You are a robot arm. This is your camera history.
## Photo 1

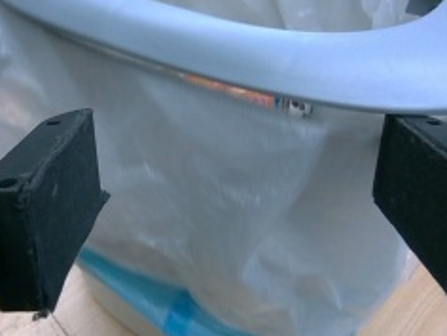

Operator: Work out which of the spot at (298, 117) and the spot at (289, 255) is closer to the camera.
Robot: The spot at (298, 117)
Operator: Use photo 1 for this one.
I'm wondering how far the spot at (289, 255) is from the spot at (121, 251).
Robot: Roughly 6.0 centimeters
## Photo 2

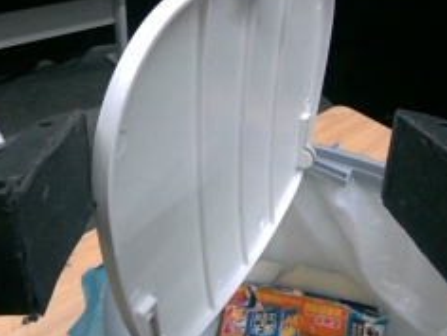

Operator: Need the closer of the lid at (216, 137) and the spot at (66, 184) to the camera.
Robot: The spot at (66, 184)
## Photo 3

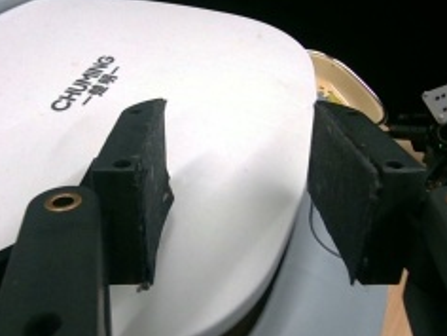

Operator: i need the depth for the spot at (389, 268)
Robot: Roughly 8.8 centimeters
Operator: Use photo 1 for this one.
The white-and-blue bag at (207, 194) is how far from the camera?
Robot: Roughly 12.5 centimeters
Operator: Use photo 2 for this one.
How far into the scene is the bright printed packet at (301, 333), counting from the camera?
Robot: Roughly 30.7 centimeters
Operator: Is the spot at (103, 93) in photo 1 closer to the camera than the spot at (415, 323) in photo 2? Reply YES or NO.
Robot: YES
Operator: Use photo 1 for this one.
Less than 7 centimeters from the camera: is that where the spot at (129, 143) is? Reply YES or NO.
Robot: NO
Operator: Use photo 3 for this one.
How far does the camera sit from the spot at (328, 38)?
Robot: Roughly 111.5 centimeters
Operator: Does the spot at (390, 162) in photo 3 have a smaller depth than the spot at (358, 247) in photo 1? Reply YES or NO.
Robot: YES
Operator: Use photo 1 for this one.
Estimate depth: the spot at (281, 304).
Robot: Roughly 14.6 centimeters
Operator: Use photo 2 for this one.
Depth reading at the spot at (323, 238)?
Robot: Roughly 27.9 centimeters
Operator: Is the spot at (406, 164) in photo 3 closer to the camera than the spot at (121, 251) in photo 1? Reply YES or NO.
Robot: YES
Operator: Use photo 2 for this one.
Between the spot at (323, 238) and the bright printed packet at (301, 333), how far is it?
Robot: Roughly 7.9 centimeters
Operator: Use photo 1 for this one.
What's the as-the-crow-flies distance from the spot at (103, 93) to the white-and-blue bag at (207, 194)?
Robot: Roughly 4.2 centimeters
